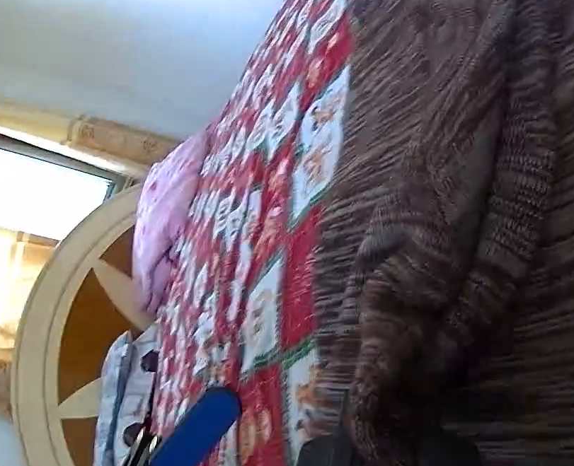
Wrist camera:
What's the distance from my viewpoint to the spot at pixel (560, 356)? Answer in a sentence.
Answer:
The depth is 0.09 m.
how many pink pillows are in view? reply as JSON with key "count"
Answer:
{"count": 1}
Out of the spot at pixel (147, 220) and the spot at pixel (352, 431), which one is the farther away? Answer in a sentence.
Answer:
The farther one is the spot at pixel (147, 220).
The pink pillow at (166, 221) — depth? Answer in a sentence.
Answer:
Its depth is about 1.47 m.
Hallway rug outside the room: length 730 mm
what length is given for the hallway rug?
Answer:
The hallway rug is 730 mm long.
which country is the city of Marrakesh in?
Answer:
Marrakesh is in Morocco.
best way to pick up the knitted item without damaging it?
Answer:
Grip a thick fold, lift gently, don't snag the yarn.
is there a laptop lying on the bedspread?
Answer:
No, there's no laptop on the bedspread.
What is the depth value of the round headboard at (74, 327)? Answer in a sentence.
Answer:
The round headboard at (74, 327) sits about 1.52 m away.
